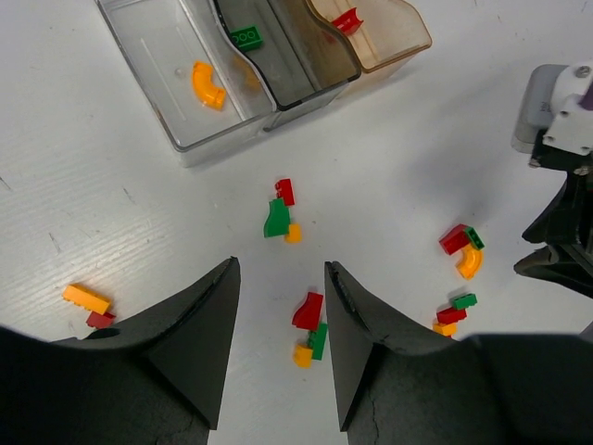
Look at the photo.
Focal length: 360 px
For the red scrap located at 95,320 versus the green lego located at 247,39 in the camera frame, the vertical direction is down.
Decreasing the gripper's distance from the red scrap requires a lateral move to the left.
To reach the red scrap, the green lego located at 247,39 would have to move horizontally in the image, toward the left.
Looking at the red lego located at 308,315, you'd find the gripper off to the left in this shot.
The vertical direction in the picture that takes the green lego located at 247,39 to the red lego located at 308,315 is down.
